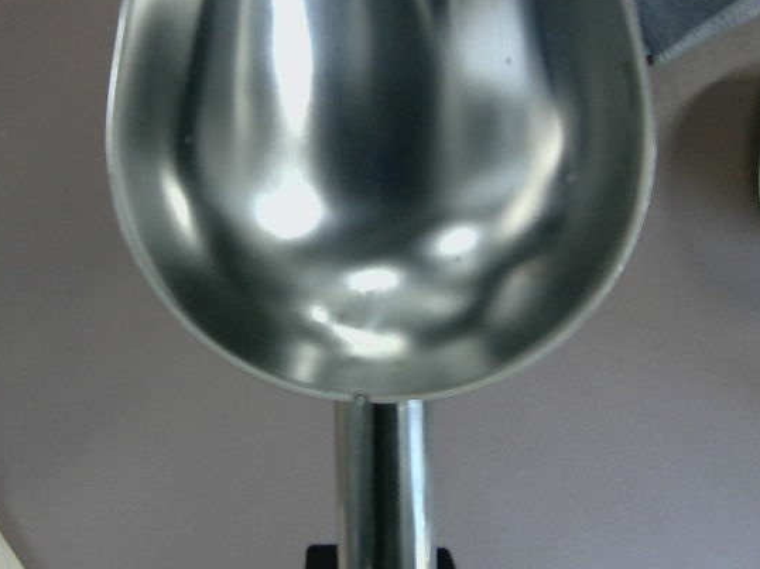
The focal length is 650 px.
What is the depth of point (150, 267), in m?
0.14
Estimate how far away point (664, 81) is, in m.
0.34
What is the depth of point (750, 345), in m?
0.36
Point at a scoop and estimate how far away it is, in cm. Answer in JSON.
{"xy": [382, 132], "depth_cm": 14.9}
